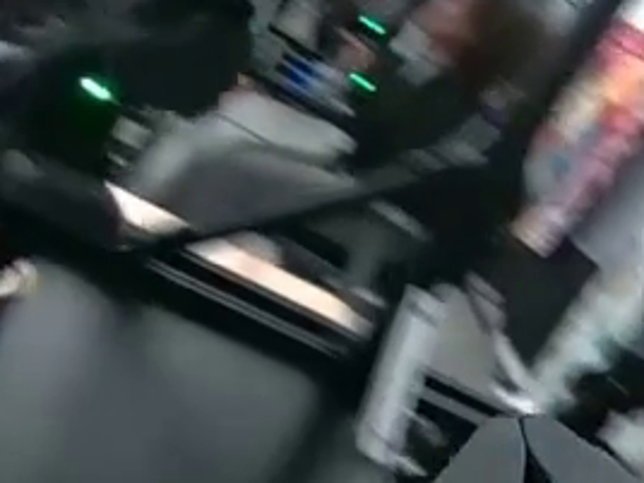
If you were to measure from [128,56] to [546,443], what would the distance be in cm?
33.7

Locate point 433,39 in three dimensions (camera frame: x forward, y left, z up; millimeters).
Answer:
(2105, -303, 532)

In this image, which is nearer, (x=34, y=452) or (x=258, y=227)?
(x=34, y=452)

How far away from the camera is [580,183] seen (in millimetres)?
3813

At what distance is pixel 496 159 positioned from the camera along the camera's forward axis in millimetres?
660

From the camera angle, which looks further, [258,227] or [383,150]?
[383,150]

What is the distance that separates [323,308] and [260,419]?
9.83 inches

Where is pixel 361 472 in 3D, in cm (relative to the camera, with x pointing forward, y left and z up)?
(59.8, -3.1, -18.0)

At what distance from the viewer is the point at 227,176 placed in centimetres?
226.3

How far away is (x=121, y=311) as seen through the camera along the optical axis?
62.7 centimetres

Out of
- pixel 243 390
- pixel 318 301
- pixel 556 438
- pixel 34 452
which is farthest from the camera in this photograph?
pixel 318 301

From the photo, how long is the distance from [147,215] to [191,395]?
29.1 cm

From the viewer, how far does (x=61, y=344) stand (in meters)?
0.551

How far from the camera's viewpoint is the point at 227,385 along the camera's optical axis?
2.002 ft

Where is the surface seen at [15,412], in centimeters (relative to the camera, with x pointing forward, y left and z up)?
(47.4, 17.3, -9.9)

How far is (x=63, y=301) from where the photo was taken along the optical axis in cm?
60.1

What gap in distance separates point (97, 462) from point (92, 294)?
18.8 centimetres

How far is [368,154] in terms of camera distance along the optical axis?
208.9cm

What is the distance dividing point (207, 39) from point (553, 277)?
3.496 metres

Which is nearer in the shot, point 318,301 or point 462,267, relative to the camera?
point 462,267

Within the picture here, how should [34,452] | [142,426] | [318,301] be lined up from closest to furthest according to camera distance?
[34,452], [142,426], [318,301]

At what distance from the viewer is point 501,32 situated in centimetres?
202.7

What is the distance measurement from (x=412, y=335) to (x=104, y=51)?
1.245ft
